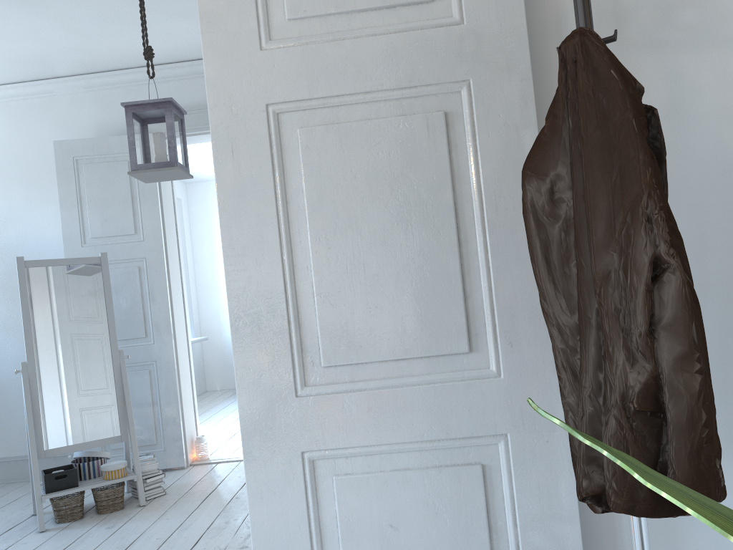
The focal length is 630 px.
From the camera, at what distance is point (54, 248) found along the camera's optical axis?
4555 mm

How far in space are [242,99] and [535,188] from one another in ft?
2.16

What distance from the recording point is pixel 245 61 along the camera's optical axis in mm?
1311

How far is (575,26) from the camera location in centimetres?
135

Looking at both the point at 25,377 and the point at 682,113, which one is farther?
the point at 25,377

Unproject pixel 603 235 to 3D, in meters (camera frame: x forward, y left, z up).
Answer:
(0.90, -0.33, 0.07)

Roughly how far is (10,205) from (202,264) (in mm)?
3986

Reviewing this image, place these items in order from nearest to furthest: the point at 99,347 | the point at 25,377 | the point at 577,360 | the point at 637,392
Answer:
the point at 637,392 → the point at 577,360 → the point at 25,377 → the point at 99,347

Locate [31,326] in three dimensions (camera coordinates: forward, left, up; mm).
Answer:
(3586, 1895, -227)

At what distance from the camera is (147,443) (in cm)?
437

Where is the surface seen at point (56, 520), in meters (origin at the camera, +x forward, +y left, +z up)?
(3.48, 1.70, -1.28)

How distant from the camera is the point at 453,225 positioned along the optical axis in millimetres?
1283

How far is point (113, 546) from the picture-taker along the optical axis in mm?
3050

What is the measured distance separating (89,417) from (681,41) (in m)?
3.50

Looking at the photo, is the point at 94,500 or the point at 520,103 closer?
the point at 520,103

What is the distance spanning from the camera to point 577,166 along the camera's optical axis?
944 mm

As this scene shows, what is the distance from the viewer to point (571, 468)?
1266 mm

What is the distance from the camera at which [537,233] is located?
980 millimetres

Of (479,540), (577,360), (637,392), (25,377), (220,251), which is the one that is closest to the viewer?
(637,392)

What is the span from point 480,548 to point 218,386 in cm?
761

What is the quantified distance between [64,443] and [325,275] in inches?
116

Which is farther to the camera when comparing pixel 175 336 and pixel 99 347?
pixel 175 336

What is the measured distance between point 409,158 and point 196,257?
301 inches
